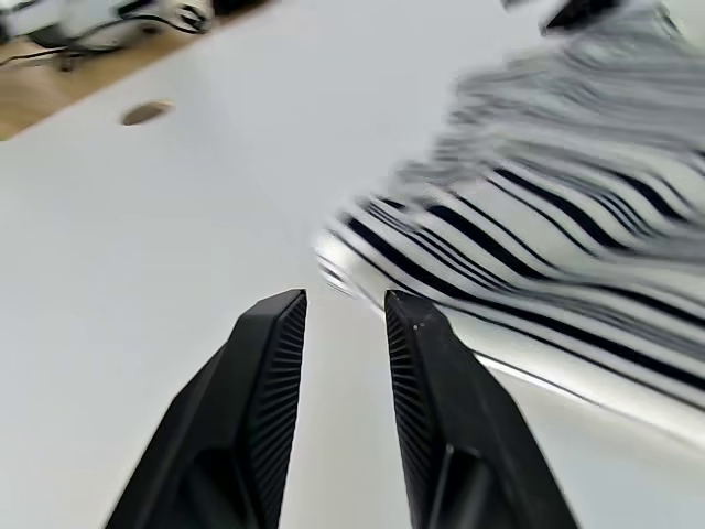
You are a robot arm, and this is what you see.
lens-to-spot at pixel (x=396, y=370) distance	74 mm.
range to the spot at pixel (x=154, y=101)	337 mm.
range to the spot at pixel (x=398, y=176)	191 mm.
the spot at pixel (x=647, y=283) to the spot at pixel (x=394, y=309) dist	119 mm.
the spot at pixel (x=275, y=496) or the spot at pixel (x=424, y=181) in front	The spot at pixel (x=275, y=496).
